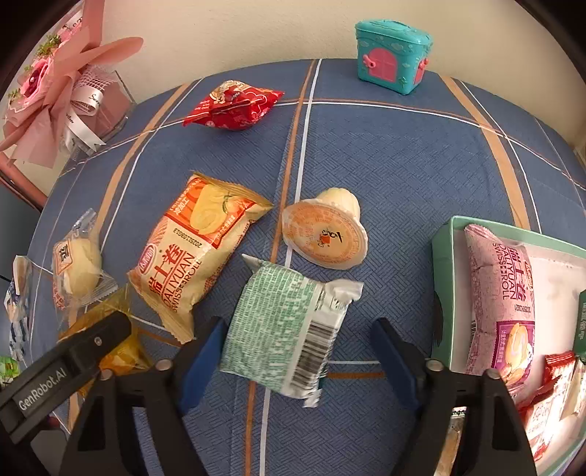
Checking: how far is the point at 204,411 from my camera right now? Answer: approximately 110 mm
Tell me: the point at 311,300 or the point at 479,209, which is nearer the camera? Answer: the point at 311,300
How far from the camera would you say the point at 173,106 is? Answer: approximately 240 mm
